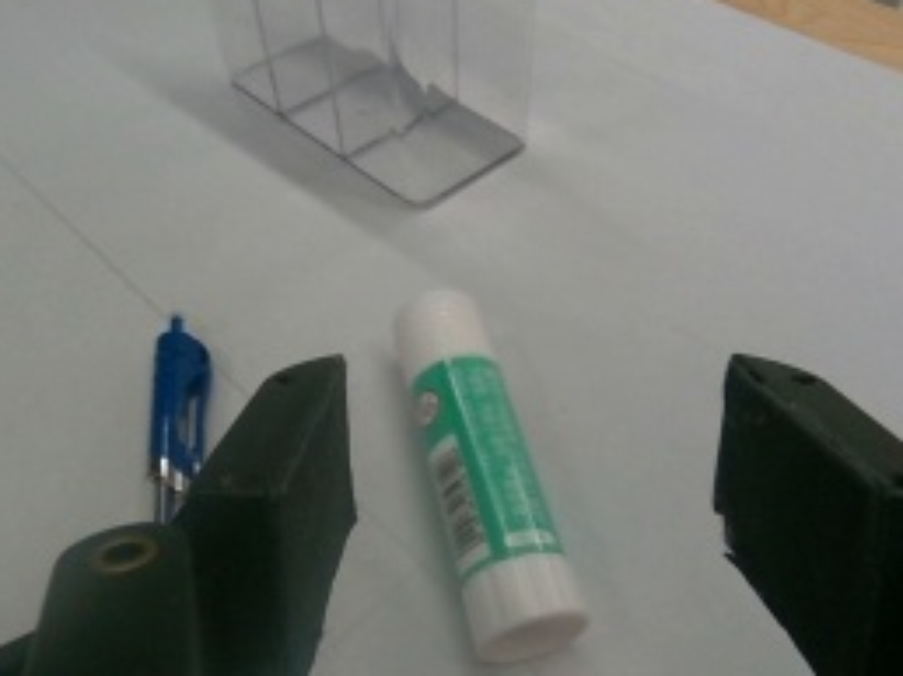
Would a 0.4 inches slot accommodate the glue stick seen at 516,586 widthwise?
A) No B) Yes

A

